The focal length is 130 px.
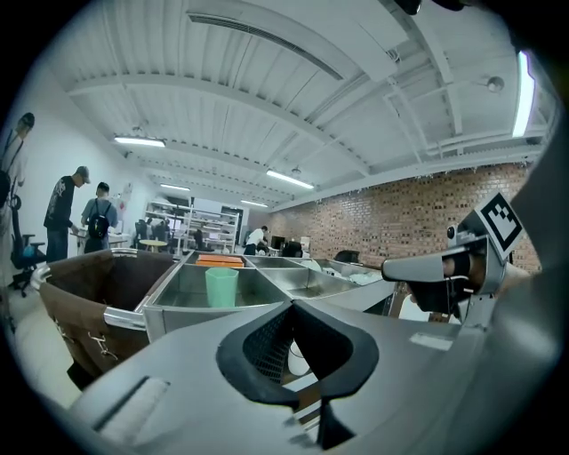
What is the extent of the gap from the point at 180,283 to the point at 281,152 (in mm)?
2704

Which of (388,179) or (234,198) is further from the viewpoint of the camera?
(234,198)

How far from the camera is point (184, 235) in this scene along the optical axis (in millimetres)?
3954

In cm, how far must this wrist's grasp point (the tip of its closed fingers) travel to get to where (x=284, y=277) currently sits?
33.6

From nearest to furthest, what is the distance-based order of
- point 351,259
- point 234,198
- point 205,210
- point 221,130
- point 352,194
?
1. point 351,259
2. point 221,130
3. point 352,194
4. point 205,210
5. point 234,198

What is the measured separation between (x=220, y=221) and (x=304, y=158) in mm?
3224

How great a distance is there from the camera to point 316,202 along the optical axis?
372.5 centimetres

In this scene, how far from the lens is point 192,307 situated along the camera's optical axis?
0.752 ft

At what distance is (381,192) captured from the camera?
7.158 feet

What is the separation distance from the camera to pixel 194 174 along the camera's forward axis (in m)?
3.453

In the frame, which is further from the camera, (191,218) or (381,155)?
(191,218)

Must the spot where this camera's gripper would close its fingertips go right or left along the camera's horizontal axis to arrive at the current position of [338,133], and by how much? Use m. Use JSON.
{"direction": "right", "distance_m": 0.808}

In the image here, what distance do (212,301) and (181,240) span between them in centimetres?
519.4

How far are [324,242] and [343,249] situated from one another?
1.842ft

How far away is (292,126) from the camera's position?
1.583 metres

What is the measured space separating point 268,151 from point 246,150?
45.9cm

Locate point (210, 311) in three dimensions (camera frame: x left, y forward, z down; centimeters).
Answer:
(8.8, 13.0, 9.7)

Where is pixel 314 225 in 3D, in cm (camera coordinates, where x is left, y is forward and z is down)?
(-78.3, 363.6, -8.6)

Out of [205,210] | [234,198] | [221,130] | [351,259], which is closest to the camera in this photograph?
[351,259]

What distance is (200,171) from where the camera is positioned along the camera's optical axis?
3512 millimetres

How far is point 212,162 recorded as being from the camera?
9.938ft

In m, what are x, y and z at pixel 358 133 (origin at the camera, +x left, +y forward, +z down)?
(-1.112, 1.649, -1.449)

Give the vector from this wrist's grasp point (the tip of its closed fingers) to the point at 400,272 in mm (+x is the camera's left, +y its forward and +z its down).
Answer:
(-126, 15, -2)

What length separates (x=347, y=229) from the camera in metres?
2.758

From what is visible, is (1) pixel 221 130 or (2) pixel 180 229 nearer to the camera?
(1) pixel 221 130

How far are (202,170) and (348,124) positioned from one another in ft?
13.025

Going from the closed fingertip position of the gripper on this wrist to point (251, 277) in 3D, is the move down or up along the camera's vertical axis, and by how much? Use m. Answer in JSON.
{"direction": "down", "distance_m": 0.090}
